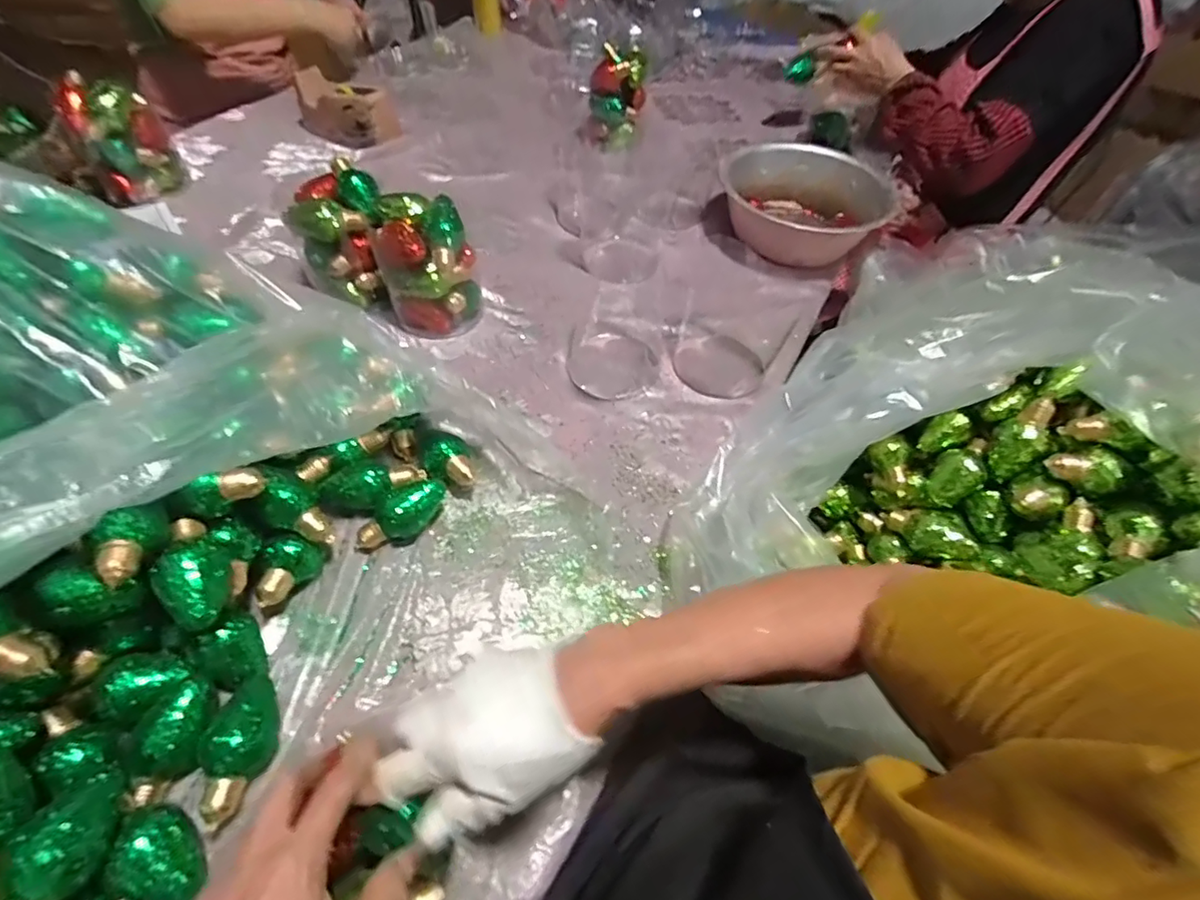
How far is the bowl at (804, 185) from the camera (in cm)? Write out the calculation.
Edge pixels: (727, 202), (899, 202)
True size ≈ 30.1 cm
Size in pixels = 899 - 727 = 172 px
Focal length ≈ 540 px
Distance = focal length · true size / size in pixels = 540 · 30.1 / 172 = 94.5 cm
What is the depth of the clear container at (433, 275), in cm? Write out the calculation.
Edge pixels: (410, 213), (455, 334)
True size ≈ 17.6 cm
Size in pixels = √((455 - 410)² + (334 - 213)²) = 129 px
Distance = focal length · true size / size in pixels = 540 · 17.6 / 129 = 73.7 cm
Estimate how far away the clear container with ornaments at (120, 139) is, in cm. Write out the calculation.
Edge pixels: (71, 70), (153, 200)
True size ≈ 24.9 cm
Size in pixels = √((153 - 71)² + (200 - 70)²) = 154 px
Distance = focal length · true size / size in pixels = 540 · 24.9 / 154 = 87.3 cm
